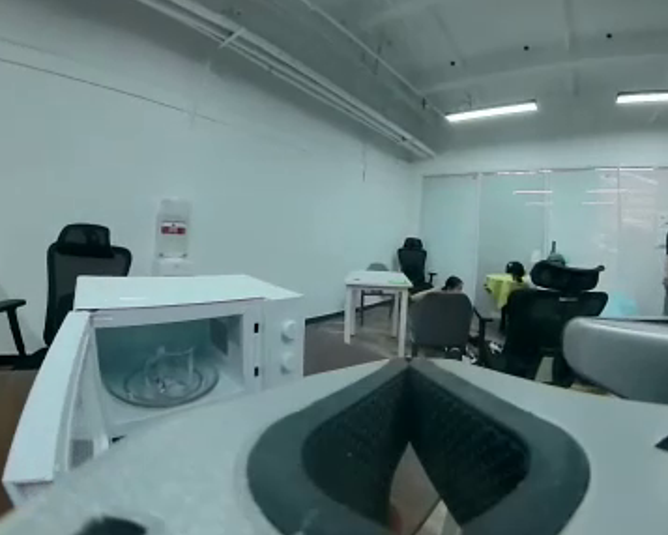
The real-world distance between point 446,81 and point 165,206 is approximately 3.65m.
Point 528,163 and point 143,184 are 4.73m apart.
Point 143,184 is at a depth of 2.13m.
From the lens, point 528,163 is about 3.39m away.
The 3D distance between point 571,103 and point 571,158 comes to 0.92m.
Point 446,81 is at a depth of 3.12m.
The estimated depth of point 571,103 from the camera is 2.81m.
